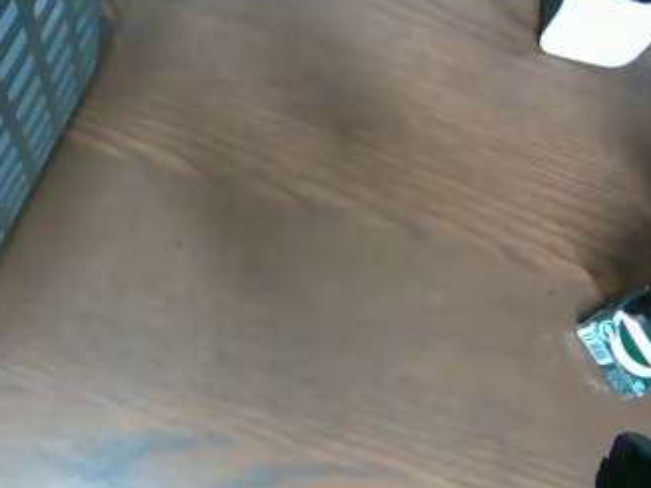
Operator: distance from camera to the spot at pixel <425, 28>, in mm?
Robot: 580mm
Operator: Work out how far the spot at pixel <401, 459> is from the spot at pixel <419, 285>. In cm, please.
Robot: 13.2cm
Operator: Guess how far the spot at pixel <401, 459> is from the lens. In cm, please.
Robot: 47.9cm
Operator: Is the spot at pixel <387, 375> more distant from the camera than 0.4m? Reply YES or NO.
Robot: YES
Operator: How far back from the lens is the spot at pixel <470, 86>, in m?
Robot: 0.574m
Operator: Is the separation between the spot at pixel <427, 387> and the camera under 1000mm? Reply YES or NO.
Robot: YES
